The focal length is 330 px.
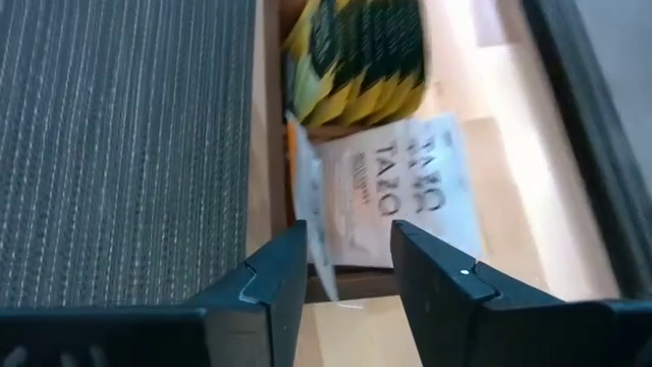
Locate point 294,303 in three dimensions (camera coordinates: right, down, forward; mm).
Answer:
(-7, 30, 82)

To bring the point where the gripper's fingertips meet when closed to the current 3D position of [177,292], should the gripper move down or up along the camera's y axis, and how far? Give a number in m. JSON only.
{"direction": "down", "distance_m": 0.045}

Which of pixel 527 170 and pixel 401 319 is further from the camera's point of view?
pixel 527 170

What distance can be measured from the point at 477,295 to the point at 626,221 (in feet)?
0.851

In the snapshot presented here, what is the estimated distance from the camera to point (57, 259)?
18.8 cm

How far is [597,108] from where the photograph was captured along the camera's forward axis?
0.827 feet

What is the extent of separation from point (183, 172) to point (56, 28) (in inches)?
4.88

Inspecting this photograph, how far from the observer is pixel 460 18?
0.257 metres

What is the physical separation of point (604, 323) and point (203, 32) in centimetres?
24.9

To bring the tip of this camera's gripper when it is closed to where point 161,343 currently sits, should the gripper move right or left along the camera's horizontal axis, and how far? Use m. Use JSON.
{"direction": "left", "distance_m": 0.027}

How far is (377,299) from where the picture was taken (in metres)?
0.214

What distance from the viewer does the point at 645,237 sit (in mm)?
236

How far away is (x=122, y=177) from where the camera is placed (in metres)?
0.201

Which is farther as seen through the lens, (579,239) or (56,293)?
(579,239)

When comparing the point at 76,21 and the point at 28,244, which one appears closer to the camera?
the point at 28,244

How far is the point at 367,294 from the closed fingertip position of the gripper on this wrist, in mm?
63

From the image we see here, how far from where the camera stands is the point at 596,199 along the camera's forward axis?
24.5cm

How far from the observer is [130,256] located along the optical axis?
19.4 cm

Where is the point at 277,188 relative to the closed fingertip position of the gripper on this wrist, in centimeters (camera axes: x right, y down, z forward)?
(-4.0, -1.6, 10.4)

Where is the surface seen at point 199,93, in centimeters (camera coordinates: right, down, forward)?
(-8.2, -5.9, 21.7)

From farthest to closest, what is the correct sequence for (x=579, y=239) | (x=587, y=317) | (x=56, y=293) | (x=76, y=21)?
(x=579, y=239), (x=76, y=21), (x=56, y=293), (x=587, y=317)

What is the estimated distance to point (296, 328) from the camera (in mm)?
89

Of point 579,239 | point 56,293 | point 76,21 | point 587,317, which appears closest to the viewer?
point 587,317

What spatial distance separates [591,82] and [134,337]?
1.085 ft

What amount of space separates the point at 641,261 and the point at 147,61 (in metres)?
0.366

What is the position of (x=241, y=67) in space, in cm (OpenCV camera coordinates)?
(-5.5, -7.8, 22.4)

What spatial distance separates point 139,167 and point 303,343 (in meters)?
0.147
